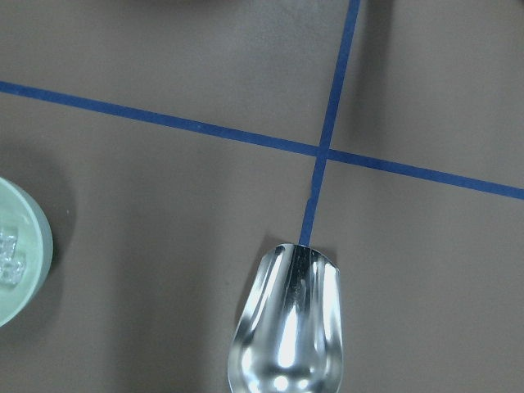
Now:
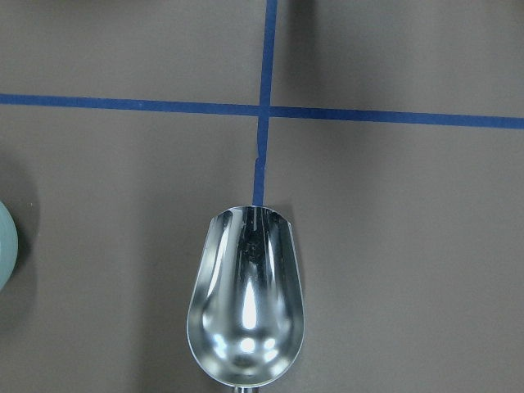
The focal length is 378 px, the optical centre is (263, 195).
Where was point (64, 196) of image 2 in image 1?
[105, 208]
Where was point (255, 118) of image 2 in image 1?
[313, 158]
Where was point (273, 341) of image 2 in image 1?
[307, 381]
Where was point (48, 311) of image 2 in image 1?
[73, 324]
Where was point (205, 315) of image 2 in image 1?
[244, 350]
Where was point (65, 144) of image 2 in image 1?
[114, 155]
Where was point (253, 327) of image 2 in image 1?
[289, 365]
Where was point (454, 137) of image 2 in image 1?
[497, 205]
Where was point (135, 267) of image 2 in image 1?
[171, 290]
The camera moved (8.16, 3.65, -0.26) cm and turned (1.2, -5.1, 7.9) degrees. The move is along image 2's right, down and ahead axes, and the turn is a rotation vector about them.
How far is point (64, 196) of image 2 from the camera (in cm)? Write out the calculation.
Same point in image 1: (105, 208)
Lens distortion: small
Without the rotation = (105, 208) rotated by (-1.2, 5.1, -7.9) degrees = (147, 234)
Disparity in x = 147 - 64 = 83 px
Pixels from centre = 147 - 263 = -116 px
Depth = (focal length * move right - pixels from centre * move ahead) / disparity = (378 * 8.16 - (-116) * (-0.26)) / 83 = (3084.48 - 30.16) / 83 = 3054.32 / 83 = 36.8 cm
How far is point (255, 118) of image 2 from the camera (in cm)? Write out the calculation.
Same point in image 1: (313, 158)
Lens distortion: small
Without the rotation = (313, 158) rotated by (-1.2, 5.1, -7.9) degrees = (342, 157)
Disparity in x = 342 - 255 = 87 px
Pixels from centre = 342 - 263 = 79 px
Depth = (focal length * move right - pixels from centre * move ahead) / disparity = (378 * 8.16 - 79 * (-0.26)) / 87 = (3084.48 - (-20.54)) / 87 = 3105.02 / 87 = 35.7 cm
